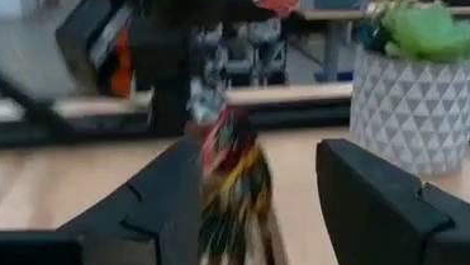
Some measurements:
1. Which side would I find the white patterned pot at <413, 104> on relative to my fingers, left or right?
Right.
2. How far is the white patterned pot at <413, 104> beyond where the jaws currently end, along the gripper axis? Give it in millimeters.
280 mm.
